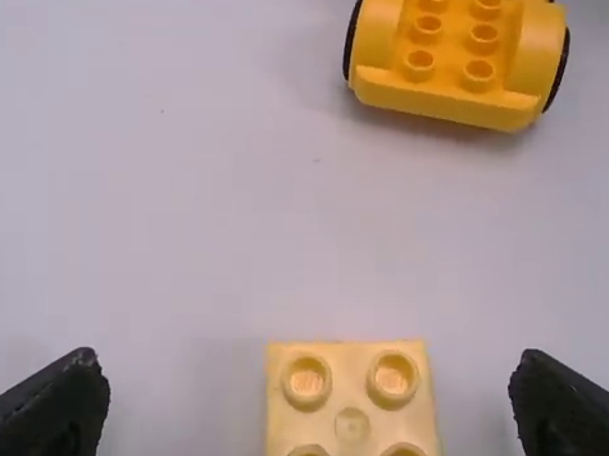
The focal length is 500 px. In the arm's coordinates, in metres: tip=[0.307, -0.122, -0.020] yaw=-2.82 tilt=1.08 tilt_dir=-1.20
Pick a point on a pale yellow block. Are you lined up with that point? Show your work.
Pale yellow block: at (353, 428)
Where the gripper would land, going straight down: (307, 377)
Offset right in the picture ≈ 0.008 m
Offset up in the picture ≈ -0.009 m
Picture right, in the arm's axes = (cos(yaw), sin(yaw)) = (cos(-2.82), sin(-2.82)) = (-0.949, -0.316)
Picture up, in the arm's axes = (-sin(yaw), cos(yaw)) = (0.316, -0.949)
Move = offset right × picture right + offset up × picture up = 0.008 × (-0.949, -0.316) + (-0.009) × (0.316, -0.949) = (-0.010, 0.006) m
New position = tip + move = (0.307, -0.122) + (-0.010, 0.006) = (0.297, -0.116) m
Distance to move = √((-0.010)² + 0.006²) = 0.012 m
Lined up (within 0.02 m)? 0.012 < 0.02, so yes
